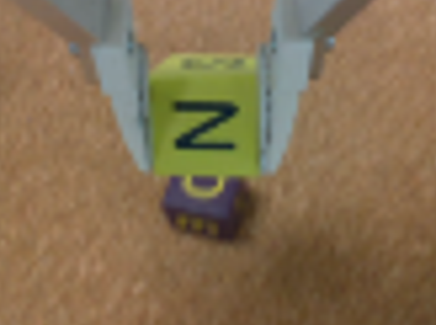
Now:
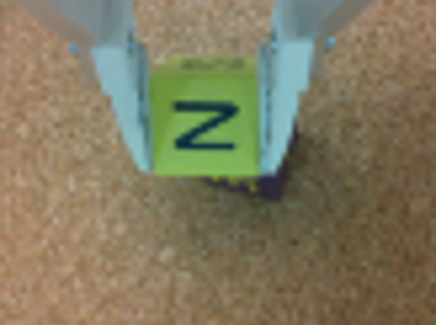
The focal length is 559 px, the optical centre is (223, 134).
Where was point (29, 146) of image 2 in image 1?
[25, 193]
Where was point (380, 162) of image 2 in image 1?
[315, 206]
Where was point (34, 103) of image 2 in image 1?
[31, 159]
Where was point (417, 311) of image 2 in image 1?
[344, 320]
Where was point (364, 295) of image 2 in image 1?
[302, 309]
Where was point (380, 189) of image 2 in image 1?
[315, 226]
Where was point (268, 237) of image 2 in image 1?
[226, 264]
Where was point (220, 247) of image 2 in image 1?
[187, 274]
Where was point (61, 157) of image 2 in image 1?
[53, 202]
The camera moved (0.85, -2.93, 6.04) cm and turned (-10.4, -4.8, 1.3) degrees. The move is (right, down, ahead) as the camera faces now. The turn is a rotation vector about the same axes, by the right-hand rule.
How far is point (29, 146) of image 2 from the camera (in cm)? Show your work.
Same point in image 1: (25, 193)
Lens distortion: small
With the camera's turn undone = (25, 193) rotated by (10.4, 4.8, -1.3) degrees = (77, 95)
Shift in y = 95 − 146 = -51 px
Pixels from centre = 95 − 134 = -39 px
Depth = (focal length × move down − pixels from centre × move ahead) / shift = (559 × (-2.93) − (-39) × 6.04) / (-51) = (-1637.87 − (-235.56)) / (-51) = -1402.31 / (-51) = 27.5 cm
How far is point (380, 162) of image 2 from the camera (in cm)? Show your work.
Same point in image 1: (315, 206)
Lens distortion: small
With the camera's turn undone = (315, 206) rotated by (10.4, 4.8, -1.3) degrees = (364, 102)
Shift in y = 102 − 162 = -60 px
Pixels from centre = 102 − 134 = -32 px
Depth = (focal length × move down − pixels from centre × move ahead) / shift = (559 × (-2.93) − (-32) × 6.04) / (-60) = (-1637.87 − (-193.28)) / (-60) = -1444.59 / (-60) = 24.1 cm
